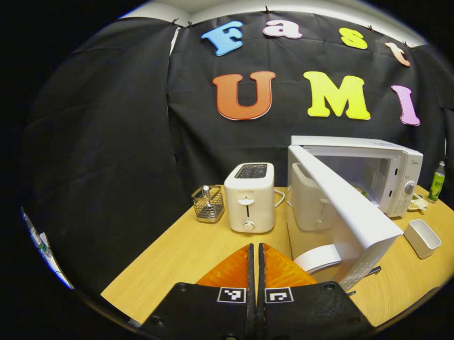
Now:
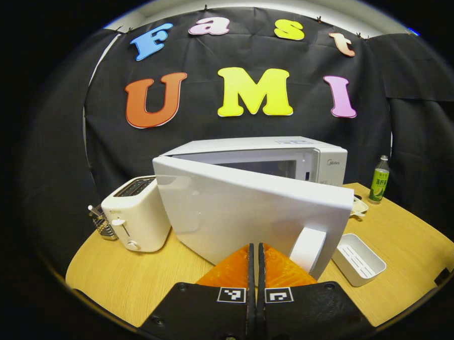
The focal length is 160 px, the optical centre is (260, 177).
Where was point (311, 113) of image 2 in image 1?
[385, 119]
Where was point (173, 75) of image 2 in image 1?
[261, 74]
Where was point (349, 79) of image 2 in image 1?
[411, 89]
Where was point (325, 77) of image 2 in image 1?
[392, 86]
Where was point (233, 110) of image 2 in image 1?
[321, 111]
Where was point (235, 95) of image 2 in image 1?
[321, 97]
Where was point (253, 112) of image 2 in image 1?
[338, 114]
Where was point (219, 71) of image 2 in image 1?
[305, 74]
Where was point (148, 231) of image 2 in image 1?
[268, 213]
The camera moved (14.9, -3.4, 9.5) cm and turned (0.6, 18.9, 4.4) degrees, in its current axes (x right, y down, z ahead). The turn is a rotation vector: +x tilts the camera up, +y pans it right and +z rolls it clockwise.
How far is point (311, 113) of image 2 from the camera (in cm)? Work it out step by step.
Same point in image 1: (385, 119)
Lens distortion: too large to triangulate
Depth ~ 68.2 cm
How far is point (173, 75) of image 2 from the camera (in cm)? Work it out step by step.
Same point in image 1: (261, 74)
Lens distortion: too large to triangulate
Depth ~ 49.4 cm
